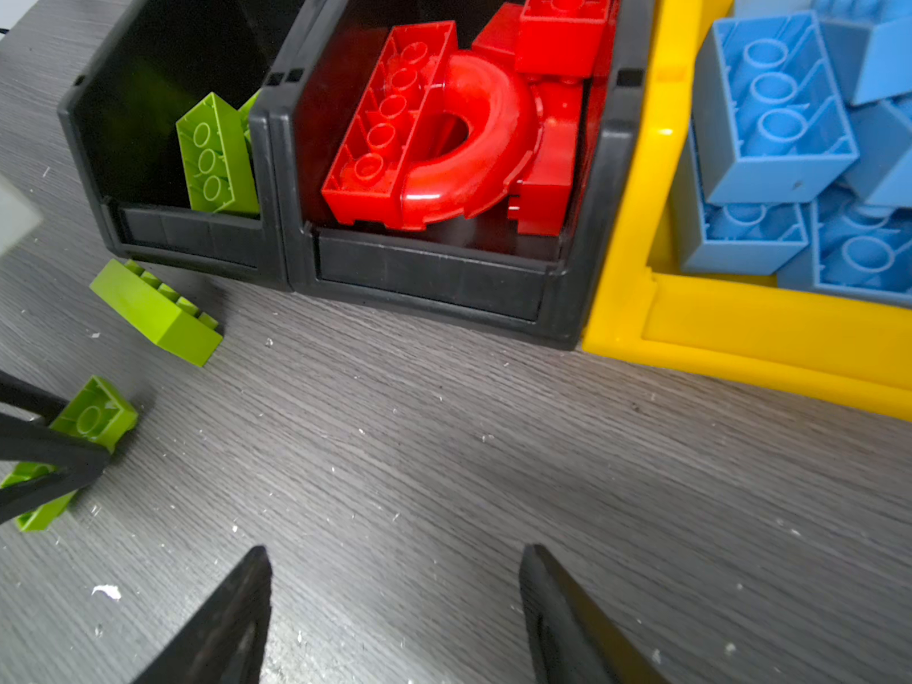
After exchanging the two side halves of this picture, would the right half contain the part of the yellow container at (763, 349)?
No.
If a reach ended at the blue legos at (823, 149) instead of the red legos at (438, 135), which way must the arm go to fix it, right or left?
Left.
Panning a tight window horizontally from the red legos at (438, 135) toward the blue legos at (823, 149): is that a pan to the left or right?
Right.
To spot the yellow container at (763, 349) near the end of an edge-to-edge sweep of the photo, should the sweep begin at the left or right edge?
Left.
